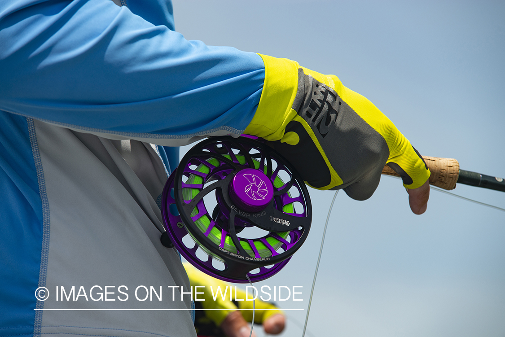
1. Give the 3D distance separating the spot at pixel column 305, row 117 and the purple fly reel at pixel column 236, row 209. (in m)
0.076 meters or so.
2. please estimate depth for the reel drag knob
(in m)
Around 0.307 meters.
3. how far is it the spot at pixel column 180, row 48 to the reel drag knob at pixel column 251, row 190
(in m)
roughly 0.099 meters
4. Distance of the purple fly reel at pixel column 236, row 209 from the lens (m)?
Roughly 0.309 meters.
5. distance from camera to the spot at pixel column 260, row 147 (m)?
It's about 0.337 meters away.
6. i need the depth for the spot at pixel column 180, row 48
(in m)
Maybe 0.272 meters.
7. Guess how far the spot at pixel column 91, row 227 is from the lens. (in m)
Approximately 0.294 meters.
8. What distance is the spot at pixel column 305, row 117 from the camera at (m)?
About 0.316 meters.
